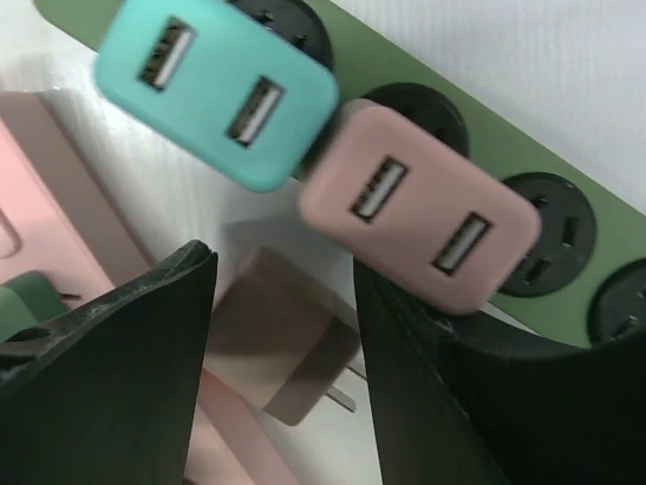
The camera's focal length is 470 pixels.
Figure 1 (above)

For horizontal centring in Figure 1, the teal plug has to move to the right.
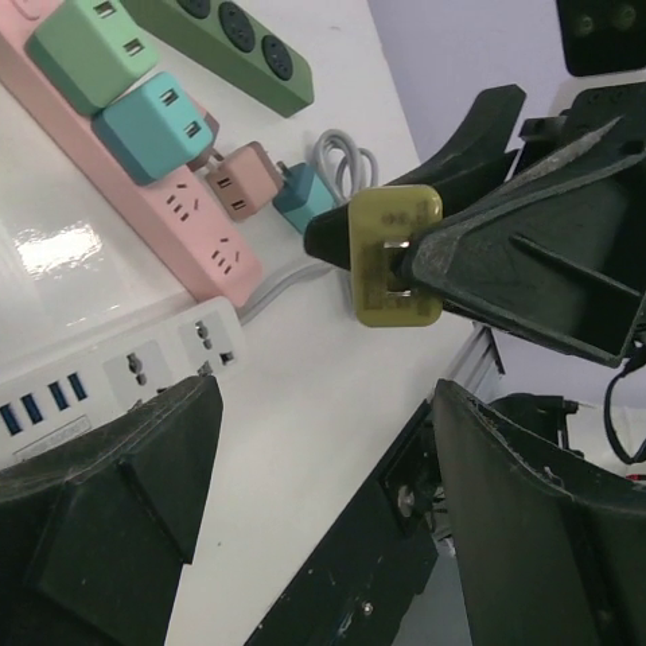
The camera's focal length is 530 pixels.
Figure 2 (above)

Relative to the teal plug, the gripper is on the right.
